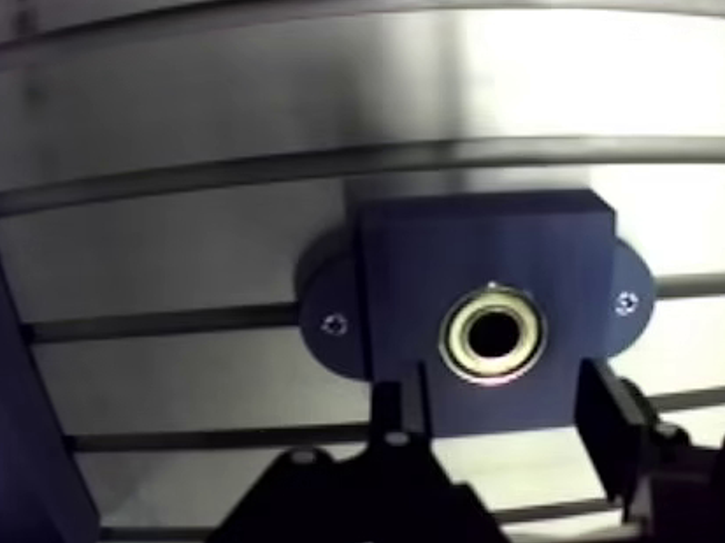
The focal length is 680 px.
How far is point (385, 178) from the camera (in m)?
0.205
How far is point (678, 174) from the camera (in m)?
0.206
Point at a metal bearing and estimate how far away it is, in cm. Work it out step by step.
Pixel: (494, 325)
Opposite edges: (444, 360), (540, 312)
Size in the image = sqrt((540 - 444)^2 + (360 - 312)^2) = 107 px
Physical size ≈ 3.3 cm
Depth = focal length * physical size / size in the image = 680 * 3.3 / 107 = 21.0 cm
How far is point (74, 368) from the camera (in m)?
0.231
